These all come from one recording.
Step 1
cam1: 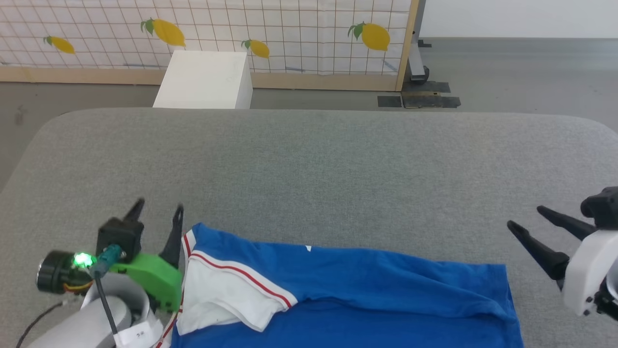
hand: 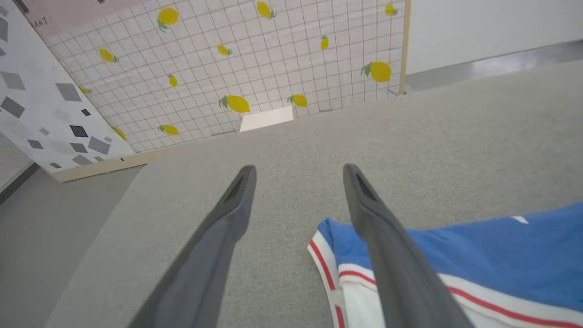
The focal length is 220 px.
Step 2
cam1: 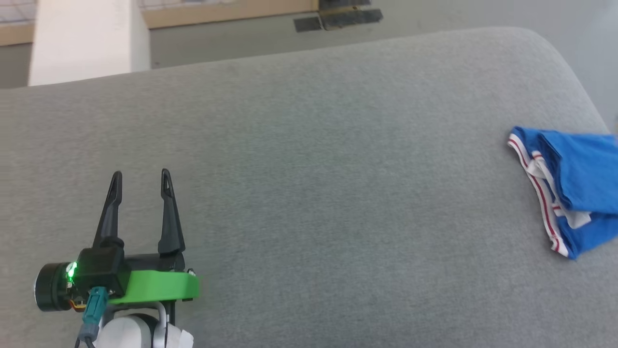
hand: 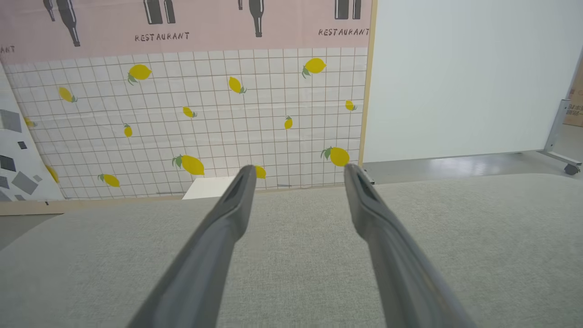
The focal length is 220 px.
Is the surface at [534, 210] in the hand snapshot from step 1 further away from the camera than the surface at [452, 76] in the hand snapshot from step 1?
No
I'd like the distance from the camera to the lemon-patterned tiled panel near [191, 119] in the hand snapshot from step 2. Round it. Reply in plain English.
The camera is separated from the lemon-patterned tiled panel near [191, 119] in the hand snapshot from step 2 by 83 cm.
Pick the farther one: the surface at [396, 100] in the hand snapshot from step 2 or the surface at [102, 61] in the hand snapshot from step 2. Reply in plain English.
From the camera's viewpoint, the farther of the surface at [396, 100] in the hand snapshot from step 2 and the surface at [102, 61] in the hand snapshot from step 2 is the surface at [396, 100] in the hand snapshot from step 2.
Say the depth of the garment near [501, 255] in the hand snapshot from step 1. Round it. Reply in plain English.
In camera coordinates, the garment near [501, 255] in the hand snapshot from step 1 has a depth of 18 cm.
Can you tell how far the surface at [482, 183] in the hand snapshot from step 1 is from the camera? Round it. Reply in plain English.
The z-distance from the camera to the surface at [482, 183] in the hand snapshot from step 1 is 24 cm.
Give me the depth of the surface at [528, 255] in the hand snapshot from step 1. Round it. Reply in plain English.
The surface at [528, 255] in the hand snapshot from step 1 lies at roughly 17 cm from the camera.
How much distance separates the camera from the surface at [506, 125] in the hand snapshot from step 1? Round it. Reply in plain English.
Seen from the camera, the surface at [506, 125] in the hand snapshot from step 1 lies at a depth of 30 cm.
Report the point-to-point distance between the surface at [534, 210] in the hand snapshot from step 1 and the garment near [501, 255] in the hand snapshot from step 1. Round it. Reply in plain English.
As the crow flies, the surface at [534, 210] in the hand snapshot from step 1 to the garment near [501, 255] in the hand snapshot from step 1 is 7 cm.
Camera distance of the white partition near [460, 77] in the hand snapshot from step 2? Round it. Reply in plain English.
From the lens, the white partition near [460, 77] in the hand snapshot from step 2 is about 100 cm away.
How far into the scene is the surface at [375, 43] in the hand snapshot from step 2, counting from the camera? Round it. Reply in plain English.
The surface at [375, 43] in the hand snapshot from step 2 appears at a camera distance of 92 cm.
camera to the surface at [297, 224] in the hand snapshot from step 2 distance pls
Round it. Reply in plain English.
Relative to the camera, the surface at [297, 224] in the hand snapshot from step 2 sits at a depth of 32 cm.
